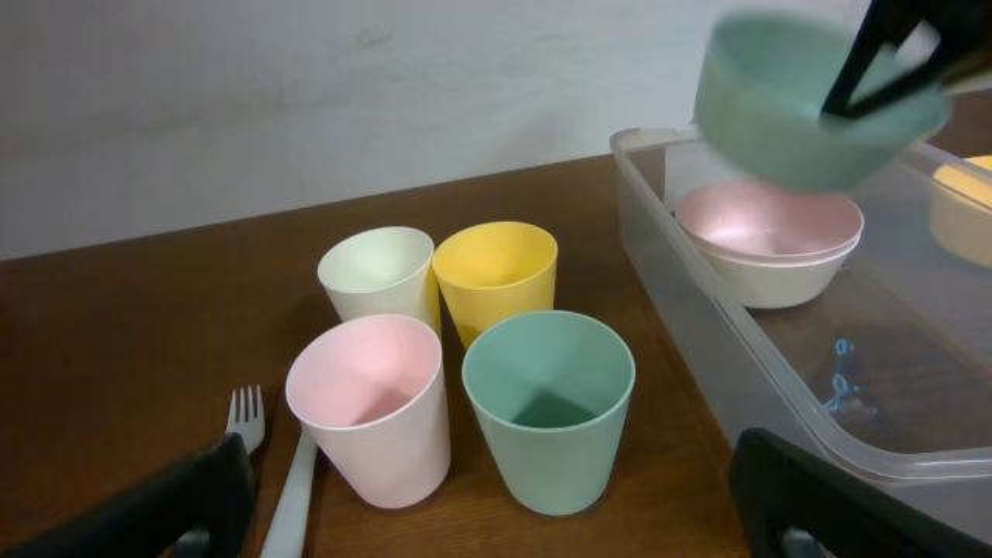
What's the left-right and up-down distance between where the gripper is pointing and the bowl at 777,53? No need to be exact. Tell me briefly.
Adjust 17 centimetres right and 6 centimetres up.
How far away along the pointing direction is the yellow cup at 498,258 from the gripper fingertips? No need to be exact. Tell me briefly.
About 25 centimetres.
How far would my fingertips travel in a straight line to get to the pink cup at 366,400? No need to be exact. Tell me briefly.
Roughly 21 centimetres.
How much do the fingers need to go left or right to get in line with the teal cup at 549,361? No need to be exact. Tell me briefly.
My estimate is 3 centimetres right.
